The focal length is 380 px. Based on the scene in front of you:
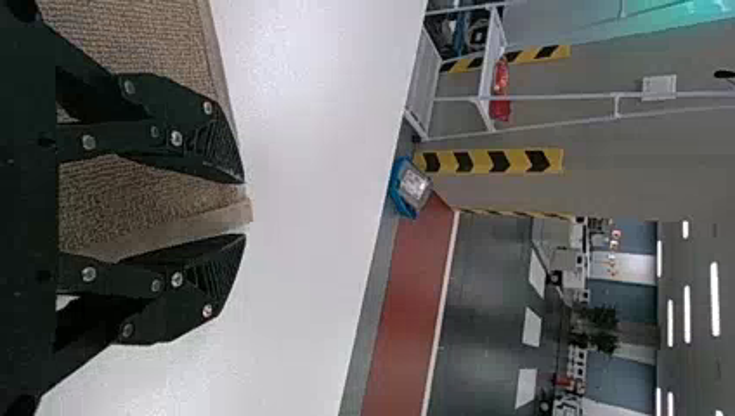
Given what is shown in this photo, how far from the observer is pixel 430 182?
2026 millimetres

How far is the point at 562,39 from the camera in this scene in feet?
6.594

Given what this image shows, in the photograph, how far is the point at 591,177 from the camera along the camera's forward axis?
1834 millimetres

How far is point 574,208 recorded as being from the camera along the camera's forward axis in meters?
2.233

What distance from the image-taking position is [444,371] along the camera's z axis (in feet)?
9.583

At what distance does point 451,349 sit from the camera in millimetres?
3030

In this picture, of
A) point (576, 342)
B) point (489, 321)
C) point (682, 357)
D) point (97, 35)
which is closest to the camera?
point (97, 35)

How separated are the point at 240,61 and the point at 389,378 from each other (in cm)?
222.7

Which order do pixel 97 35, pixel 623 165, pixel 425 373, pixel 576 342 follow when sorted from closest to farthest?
pixel 97 35 < pixel 623 165 < pixel 425 373 < pixel 576 342

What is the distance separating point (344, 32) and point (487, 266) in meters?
3.805

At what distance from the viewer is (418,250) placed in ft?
7.909

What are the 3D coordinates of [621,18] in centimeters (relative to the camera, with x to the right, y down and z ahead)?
(118.2, -89.6, 177.4)

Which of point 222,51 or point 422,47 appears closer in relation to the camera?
point 222,51

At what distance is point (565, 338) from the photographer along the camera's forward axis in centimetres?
1180.4

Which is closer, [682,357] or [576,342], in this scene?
[682,357]

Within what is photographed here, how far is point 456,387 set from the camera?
10.417ft

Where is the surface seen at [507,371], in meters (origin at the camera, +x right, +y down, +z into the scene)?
(1.727, 2.135, 4.829)

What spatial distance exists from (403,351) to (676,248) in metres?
10.027

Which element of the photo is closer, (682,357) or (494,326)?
(494,326)

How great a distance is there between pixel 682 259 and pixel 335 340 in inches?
437.69

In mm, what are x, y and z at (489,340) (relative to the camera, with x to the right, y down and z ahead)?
(1256, 1448, 4044)

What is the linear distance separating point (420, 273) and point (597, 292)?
41.794 ft

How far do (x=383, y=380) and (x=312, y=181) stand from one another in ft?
6.856
